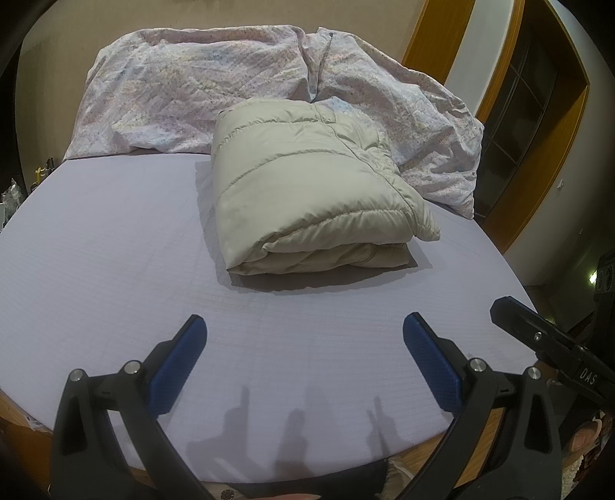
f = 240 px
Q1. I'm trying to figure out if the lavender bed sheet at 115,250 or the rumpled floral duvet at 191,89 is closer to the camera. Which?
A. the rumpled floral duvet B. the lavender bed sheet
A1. B

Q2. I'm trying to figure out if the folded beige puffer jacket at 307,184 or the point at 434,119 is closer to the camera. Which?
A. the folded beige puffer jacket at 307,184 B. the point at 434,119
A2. A

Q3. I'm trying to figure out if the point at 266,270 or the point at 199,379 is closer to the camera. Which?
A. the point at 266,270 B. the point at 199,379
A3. B

